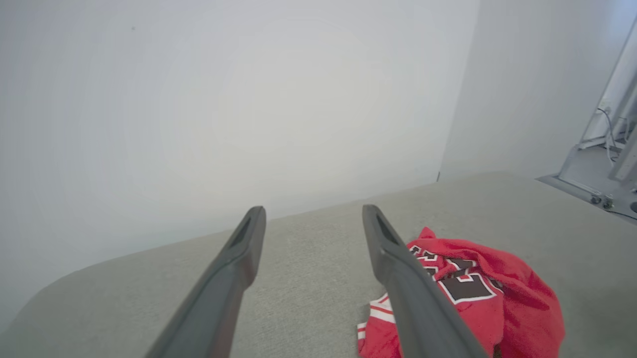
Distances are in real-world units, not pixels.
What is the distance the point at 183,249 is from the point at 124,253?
0.26 meters

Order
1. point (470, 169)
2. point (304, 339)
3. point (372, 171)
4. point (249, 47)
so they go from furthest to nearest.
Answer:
1. point (470, 169)
2. point (372, 171)
3. point (249, 47)
4. point (304, 339)

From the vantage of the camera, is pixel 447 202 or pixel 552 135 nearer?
pixel 447 202

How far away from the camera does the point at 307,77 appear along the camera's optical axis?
532mm

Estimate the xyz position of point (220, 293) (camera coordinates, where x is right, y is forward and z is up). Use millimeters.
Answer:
(-27, 66, -28)

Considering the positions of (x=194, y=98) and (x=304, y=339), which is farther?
(x=194, y=98)

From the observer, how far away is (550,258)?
37.0 cm

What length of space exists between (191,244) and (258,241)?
0.41 meters

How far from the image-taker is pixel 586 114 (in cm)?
110.1

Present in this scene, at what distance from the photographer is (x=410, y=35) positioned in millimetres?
573

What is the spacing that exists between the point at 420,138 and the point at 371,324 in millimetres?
611

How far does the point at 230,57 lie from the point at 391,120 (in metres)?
0.43

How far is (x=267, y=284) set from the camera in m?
0.34

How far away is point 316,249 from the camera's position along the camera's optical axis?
39.6 cm

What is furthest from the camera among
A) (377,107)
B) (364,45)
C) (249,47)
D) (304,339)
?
(377,107)

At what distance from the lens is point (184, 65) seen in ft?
1.44

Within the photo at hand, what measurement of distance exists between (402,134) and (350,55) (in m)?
0.27

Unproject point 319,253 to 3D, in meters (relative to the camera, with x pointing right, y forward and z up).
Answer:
(0.000, 0.386, -0.102)

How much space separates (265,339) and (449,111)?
762 mm

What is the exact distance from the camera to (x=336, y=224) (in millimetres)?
462

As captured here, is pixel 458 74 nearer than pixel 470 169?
Yes

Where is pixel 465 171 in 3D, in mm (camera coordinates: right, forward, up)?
(548, 911, 68)

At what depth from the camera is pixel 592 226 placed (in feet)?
1.45
